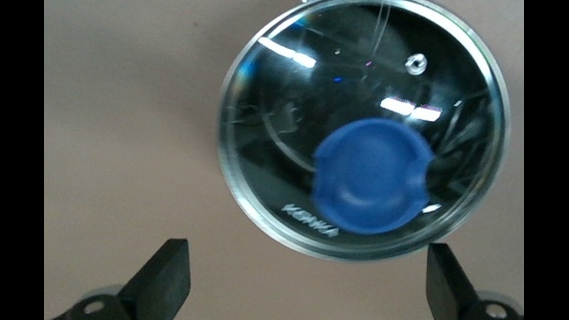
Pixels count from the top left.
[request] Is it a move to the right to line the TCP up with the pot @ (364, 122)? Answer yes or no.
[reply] yes
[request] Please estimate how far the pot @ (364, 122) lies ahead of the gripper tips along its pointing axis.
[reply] 39 millimeters
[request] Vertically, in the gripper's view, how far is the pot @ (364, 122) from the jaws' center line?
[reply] up: 54 millimeters
